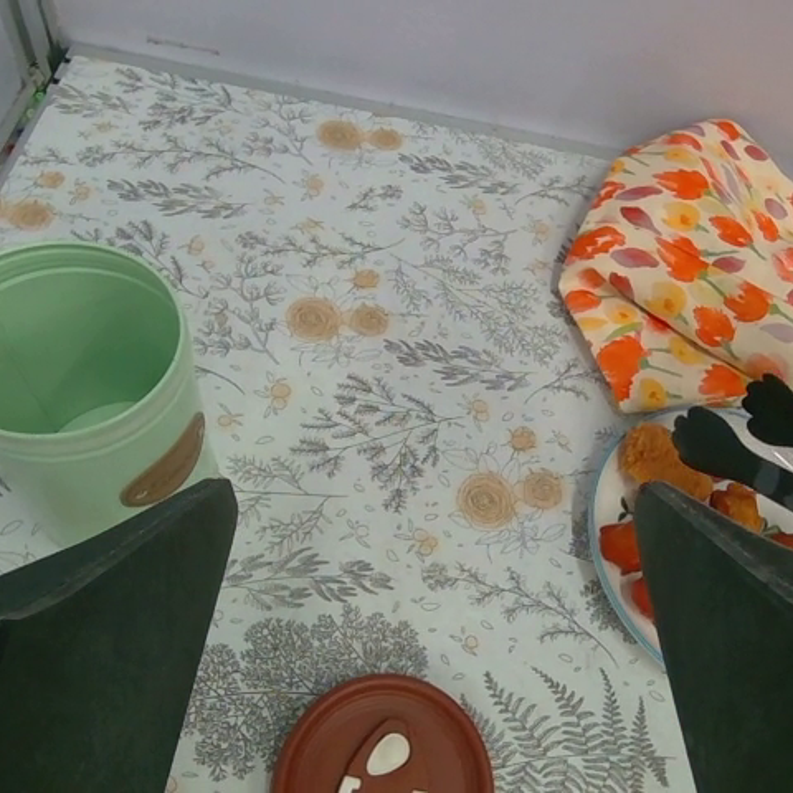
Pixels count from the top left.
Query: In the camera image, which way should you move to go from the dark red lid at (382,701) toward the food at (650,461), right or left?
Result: right
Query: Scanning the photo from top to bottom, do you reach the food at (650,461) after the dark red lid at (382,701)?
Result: no
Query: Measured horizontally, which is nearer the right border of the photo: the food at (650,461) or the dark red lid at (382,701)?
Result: the food
